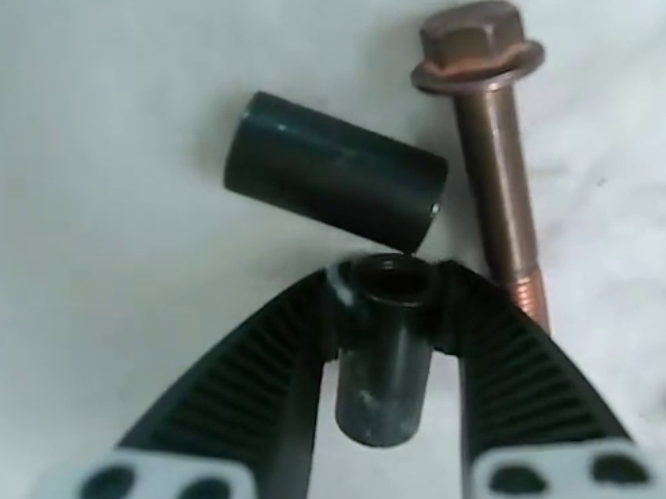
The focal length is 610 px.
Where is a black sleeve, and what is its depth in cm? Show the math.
Location: (382, 375)
Edge pixels: (382, 254), (382, 447)
Size in pixels = 447 - 254 = 193 px
Physical size ≈ 4.1 cm
Distance from the camera = focal length × physical size / size in pixels = 610 × 4.1 / 193 = 13.0 cm
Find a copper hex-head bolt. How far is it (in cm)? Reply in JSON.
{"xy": [494, 159], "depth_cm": 10.8}
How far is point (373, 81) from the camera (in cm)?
10.9
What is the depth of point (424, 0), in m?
0.103
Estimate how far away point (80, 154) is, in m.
0.115
